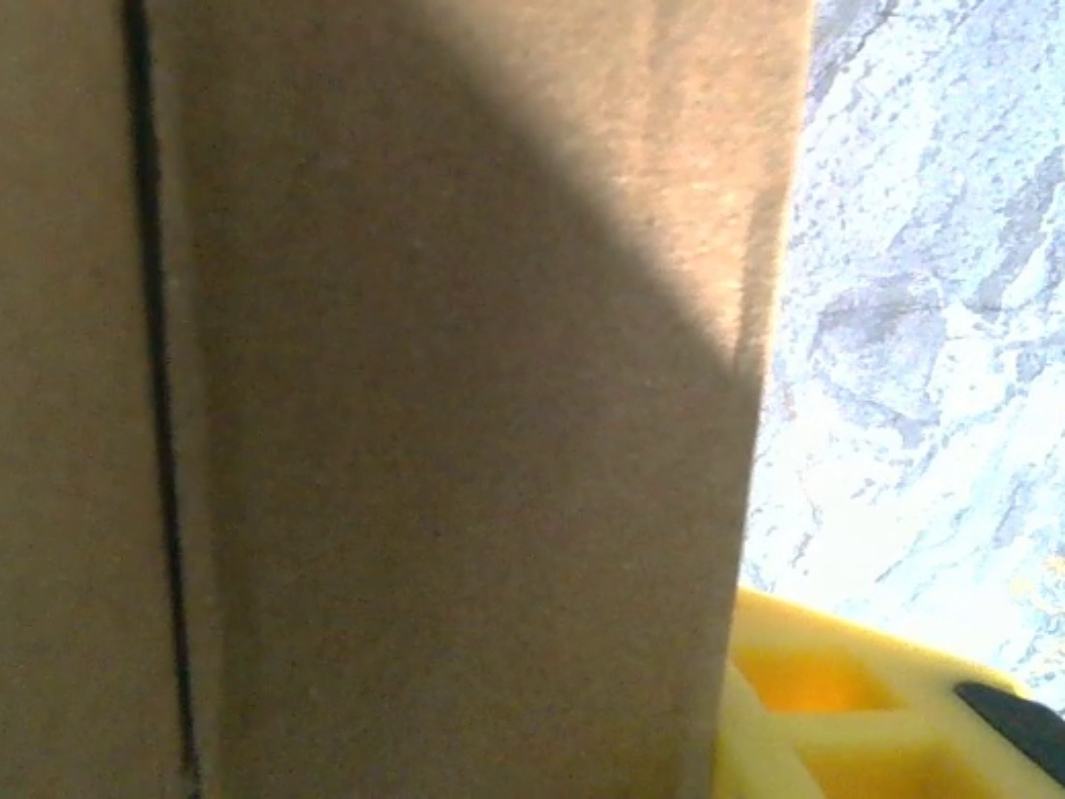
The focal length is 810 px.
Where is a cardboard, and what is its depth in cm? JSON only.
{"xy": [481, 58], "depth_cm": 4.7}
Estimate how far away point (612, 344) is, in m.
0.053
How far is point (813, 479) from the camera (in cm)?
18.9
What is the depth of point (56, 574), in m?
0.051
